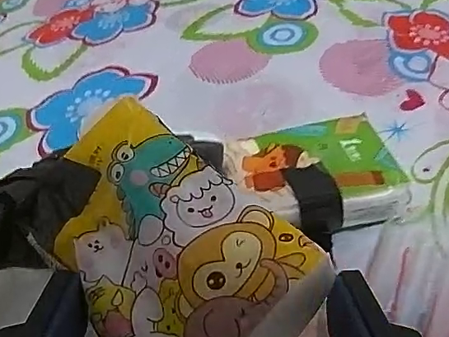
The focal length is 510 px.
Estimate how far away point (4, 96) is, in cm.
35.0
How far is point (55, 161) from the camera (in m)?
0.133
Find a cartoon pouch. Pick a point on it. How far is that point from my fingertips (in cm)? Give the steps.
Where the fingertips would meet: at (211, 292), depth ≈ 12.9 cm
Cartoon pouch: at (199, 284), depth ≈ 10.2 cm
Ahead = object depth - fingertip depth = 10.2 - 12.9 = -2.7 cm
Right of the fingertips ≈ -0.3 cm
Down from the fingertips ≈ -0.9 cm
Total distance = sqrt(ahead^2 + right^2 + down^2) = sqrt((-2.7)^2 + (-0.3)^2 + (-0.9)^2) = 2.9 cm
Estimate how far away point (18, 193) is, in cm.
13.3
